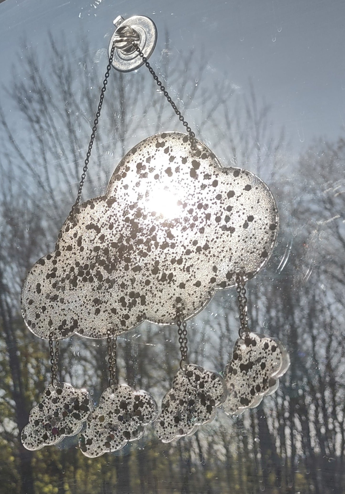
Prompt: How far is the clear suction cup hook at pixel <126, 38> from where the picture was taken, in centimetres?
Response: 53.9

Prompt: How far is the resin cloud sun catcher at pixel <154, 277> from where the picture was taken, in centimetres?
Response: 50.7

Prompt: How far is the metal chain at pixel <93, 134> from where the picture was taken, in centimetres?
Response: 54.2

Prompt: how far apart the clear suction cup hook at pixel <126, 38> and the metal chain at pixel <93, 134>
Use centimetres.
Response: 6.8

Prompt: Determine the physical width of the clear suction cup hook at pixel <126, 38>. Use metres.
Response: 0.041

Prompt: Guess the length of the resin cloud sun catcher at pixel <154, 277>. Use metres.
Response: 0.271

